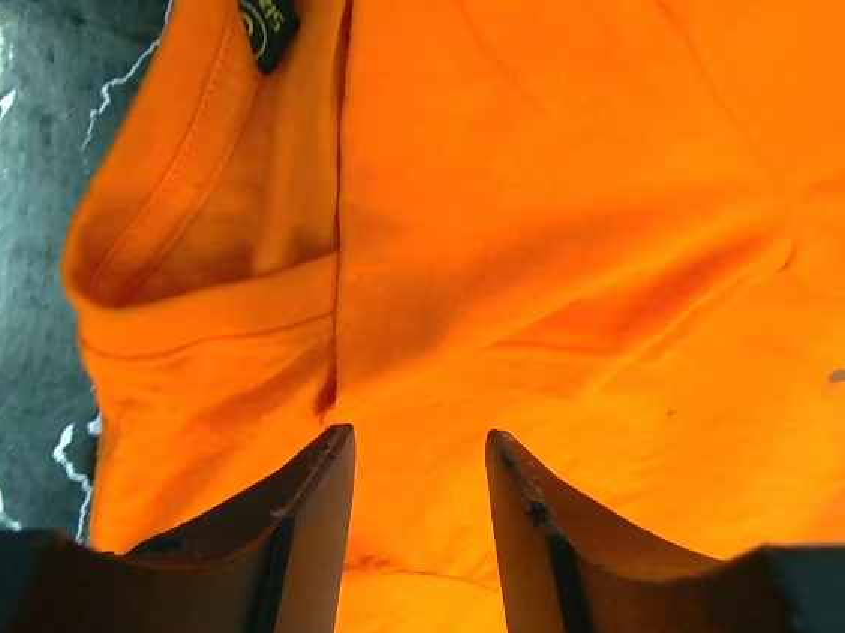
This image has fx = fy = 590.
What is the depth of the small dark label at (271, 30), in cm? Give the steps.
Real size ≈ 1.2 cm
Endpoints: (248, 38), (298, 22)
Size in the image = √((298 − 248)² + (38 − 22)²) = 52 px
Distance from the camera = focal length × real size / size in the image = 590 × 1.2 / 52 = 13.6 cm
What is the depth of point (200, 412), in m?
0.170
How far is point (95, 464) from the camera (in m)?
0.177
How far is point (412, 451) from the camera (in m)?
0.215
